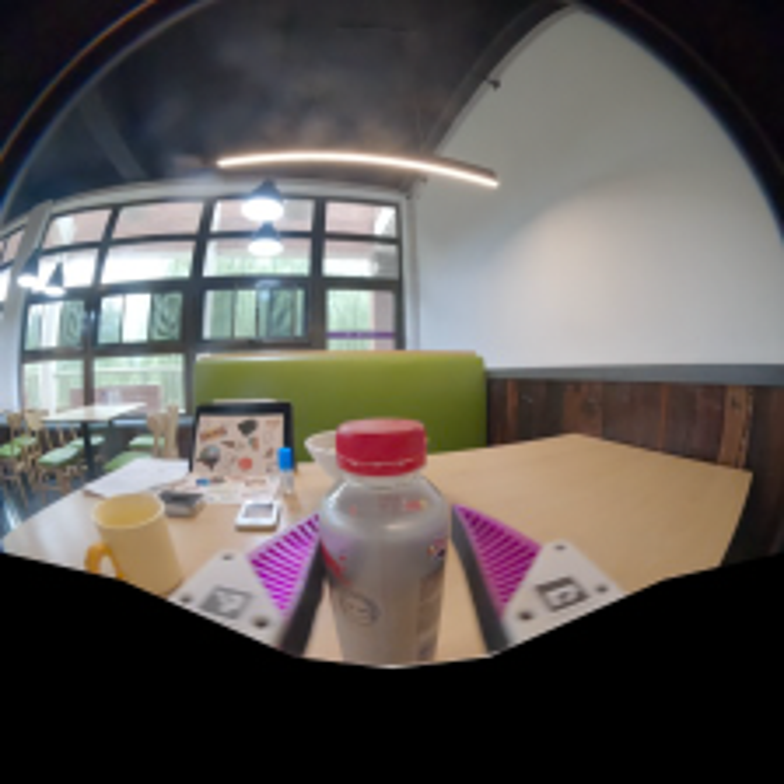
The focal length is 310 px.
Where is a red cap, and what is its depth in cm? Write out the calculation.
Pixel: (383, 446)
Edges: (337, 448), (425, 448)
Size in the image = 425 − 337 = 88 px
True size ≈ 3.6 cm
Distance from the camera = focal length × true size ÷ size in the image = 310 × 3.6 ÷ 88 = 12.7 cm
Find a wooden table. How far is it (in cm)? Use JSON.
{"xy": [631, 502], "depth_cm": 34.7}
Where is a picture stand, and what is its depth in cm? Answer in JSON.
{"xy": [239, 442], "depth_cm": 60.8}
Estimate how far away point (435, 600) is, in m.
0.122
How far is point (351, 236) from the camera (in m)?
2.935
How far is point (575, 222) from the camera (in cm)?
89.9
